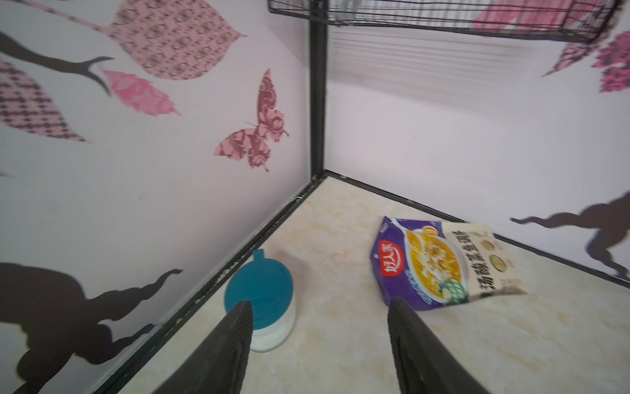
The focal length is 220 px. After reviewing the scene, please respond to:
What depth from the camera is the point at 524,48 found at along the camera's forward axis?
0.342m

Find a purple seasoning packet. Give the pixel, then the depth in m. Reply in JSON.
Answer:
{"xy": [440, 263], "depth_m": 0.380}

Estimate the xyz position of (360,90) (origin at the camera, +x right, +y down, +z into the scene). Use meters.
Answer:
(0.094, -0.203, 0.497)

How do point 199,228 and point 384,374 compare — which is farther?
point 199,228

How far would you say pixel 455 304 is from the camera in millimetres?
337

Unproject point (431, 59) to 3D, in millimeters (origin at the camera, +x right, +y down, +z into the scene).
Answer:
(208, -220, 406)

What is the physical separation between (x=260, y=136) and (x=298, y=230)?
0.193 metres

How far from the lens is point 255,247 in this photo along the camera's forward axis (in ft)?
1.423

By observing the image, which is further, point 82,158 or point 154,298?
point 154,298

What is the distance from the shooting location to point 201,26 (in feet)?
0.936

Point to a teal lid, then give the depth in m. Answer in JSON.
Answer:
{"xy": [260, 293], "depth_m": 0.269}

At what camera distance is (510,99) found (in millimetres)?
378

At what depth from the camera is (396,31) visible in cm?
41.5

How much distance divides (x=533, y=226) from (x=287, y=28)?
604 mm

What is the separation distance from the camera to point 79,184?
233 mm

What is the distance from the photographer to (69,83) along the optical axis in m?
0.205

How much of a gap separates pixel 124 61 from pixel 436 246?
1.683ft

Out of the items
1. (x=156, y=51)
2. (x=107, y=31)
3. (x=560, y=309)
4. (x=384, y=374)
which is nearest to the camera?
(x=107, y=31)

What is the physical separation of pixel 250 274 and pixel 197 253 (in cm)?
16.4
